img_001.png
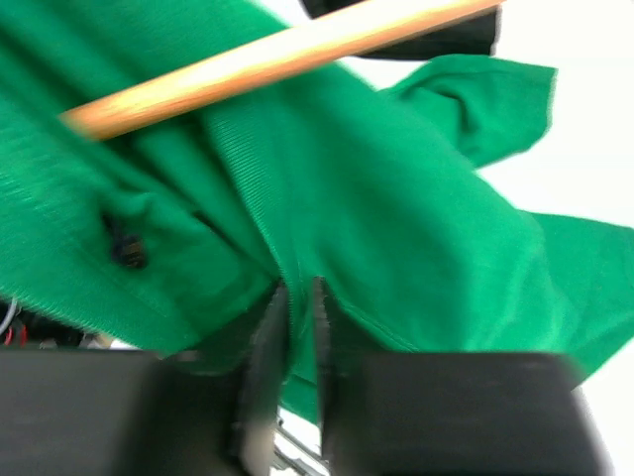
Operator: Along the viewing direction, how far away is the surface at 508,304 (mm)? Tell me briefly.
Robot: Somewhere near 154 millimetres.
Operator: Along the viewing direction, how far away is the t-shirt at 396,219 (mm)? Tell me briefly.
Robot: Looks like 140 millimetres.
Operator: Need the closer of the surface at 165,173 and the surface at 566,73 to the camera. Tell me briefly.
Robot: The surface at 165,173.
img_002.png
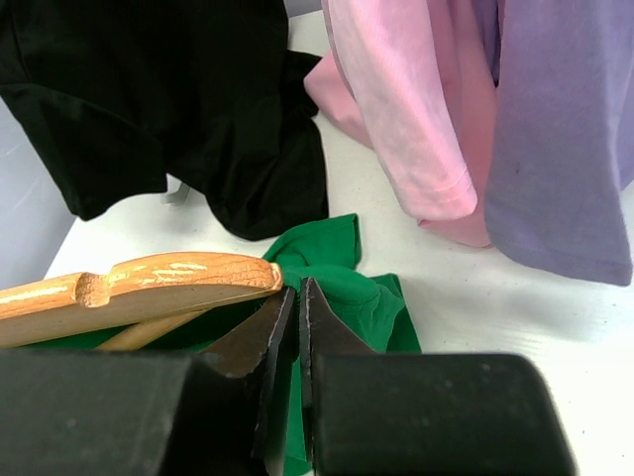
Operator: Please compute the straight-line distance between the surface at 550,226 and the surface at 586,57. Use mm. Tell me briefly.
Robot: approx 105 millimetres
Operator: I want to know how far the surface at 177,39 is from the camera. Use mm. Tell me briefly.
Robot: 476 millimetres or so.
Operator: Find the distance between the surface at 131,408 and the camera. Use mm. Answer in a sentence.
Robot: It's about 31 millimetres away.
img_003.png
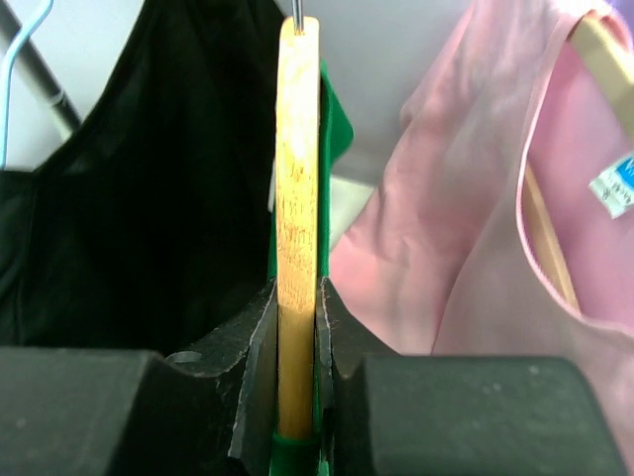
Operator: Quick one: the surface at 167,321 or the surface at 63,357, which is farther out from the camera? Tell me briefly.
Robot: Looks like the surface at 167,321.
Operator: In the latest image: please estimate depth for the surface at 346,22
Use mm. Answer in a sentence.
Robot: It's 421 millimetres away.
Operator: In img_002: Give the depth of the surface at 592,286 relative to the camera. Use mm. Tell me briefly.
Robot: Roughly 318 millimetres from the viewpoint.
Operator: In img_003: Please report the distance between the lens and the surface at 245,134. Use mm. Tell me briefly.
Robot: Depth: 436 millimetres.
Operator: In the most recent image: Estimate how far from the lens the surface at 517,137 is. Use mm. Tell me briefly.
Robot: Roughly 268 millimetres from the viewpoint.
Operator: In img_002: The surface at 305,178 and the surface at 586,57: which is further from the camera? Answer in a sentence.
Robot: That's the surface at 305,178.
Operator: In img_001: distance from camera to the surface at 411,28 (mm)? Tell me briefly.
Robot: About 94 millimetres.
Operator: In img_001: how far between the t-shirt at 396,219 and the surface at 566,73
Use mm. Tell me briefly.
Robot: Around 251 millimetres, point to point.
